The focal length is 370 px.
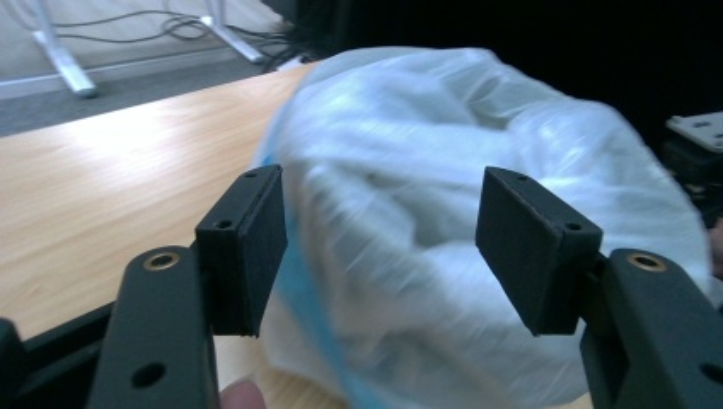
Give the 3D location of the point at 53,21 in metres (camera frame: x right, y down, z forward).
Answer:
(-1.403, -0.837, 1.676)

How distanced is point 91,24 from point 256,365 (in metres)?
2.12

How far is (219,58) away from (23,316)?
176.7 centimetres

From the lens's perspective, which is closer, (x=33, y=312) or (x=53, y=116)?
(x=33, y=312)

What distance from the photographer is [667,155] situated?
34.8 centimetres

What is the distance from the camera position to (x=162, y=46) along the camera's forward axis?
5.714 ft

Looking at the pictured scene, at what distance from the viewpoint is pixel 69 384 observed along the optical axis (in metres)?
0.06

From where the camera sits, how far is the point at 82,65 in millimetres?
1510

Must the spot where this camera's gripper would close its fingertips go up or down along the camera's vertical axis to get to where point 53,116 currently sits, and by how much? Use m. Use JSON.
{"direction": "up", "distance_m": 0.302}

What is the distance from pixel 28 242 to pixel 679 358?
0.41 m

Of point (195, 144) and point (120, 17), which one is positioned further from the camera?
point (120, 17)

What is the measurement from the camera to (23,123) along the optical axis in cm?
122.6

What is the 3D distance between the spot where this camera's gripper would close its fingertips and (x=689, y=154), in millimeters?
365

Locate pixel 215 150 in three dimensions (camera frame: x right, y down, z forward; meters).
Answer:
(-0.172, -0.064, 0.436)

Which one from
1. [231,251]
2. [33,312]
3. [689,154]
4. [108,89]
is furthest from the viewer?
[108,89]

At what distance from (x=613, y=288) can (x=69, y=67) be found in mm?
1866

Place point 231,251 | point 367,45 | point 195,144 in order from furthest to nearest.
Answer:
point 367,45 > point 195,144 > point 231,251

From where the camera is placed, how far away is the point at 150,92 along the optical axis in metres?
1.49

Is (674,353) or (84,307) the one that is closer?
(674,353)

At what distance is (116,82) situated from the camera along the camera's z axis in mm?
1488

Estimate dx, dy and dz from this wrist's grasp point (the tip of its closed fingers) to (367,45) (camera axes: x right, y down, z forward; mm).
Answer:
(22, -721, 1571)

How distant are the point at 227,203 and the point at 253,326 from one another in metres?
0.03

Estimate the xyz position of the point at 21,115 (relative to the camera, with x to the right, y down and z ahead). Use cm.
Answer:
(-115.3, -30.4, 124.6)

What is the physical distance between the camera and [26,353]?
0.06 meters

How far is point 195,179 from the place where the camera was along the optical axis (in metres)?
0.40

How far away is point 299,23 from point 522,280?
2.08 m

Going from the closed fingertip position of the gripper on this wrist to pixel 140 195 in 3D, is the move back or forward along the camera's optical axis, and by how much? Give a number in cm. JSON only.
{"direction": "forward", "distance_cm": 26.0}
